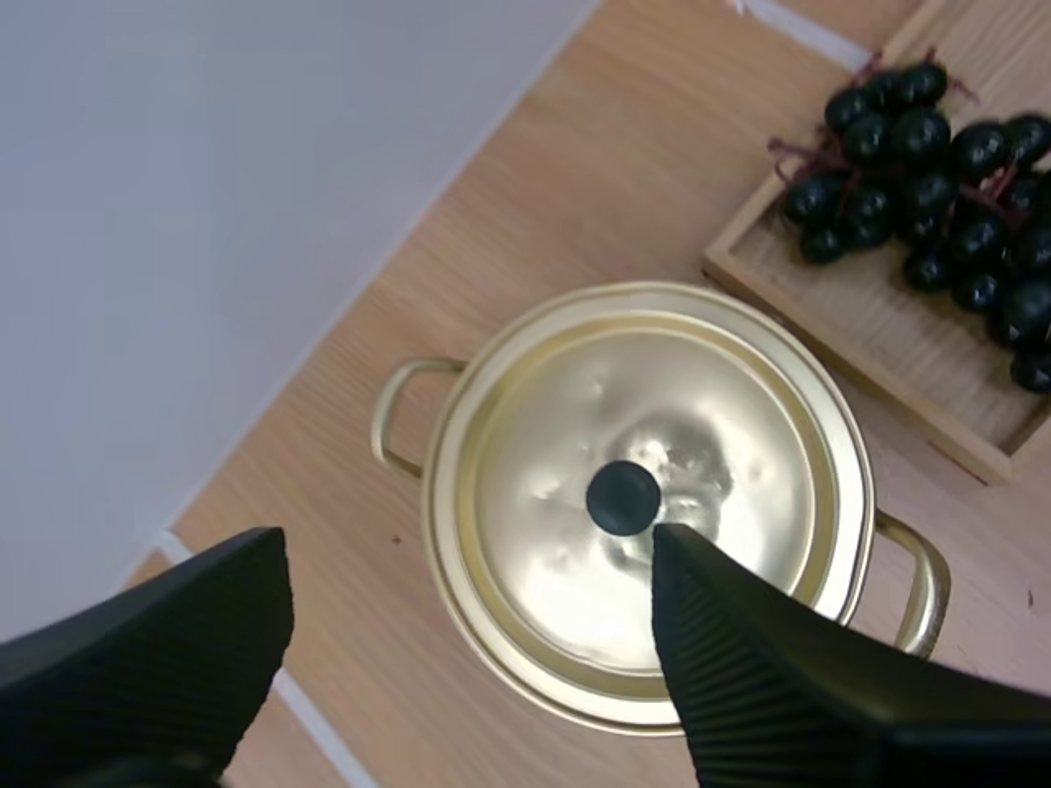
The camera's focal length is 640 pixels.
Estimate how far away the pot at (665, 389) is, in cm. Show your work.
True size ≈ 14.5 cm
Edge pixels: (445, 602), (858, 427)
Apparent size = √((858 − 445)² + (602 − 427)²) = 449 px
Distance from the camera = focal length × true size / apparent size = 640 × 14.5 / 449 = 20.7 cm
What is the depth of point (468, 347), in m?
0.30
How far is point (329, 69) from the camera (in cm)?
27.3
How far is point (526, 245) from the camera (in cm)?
29.6
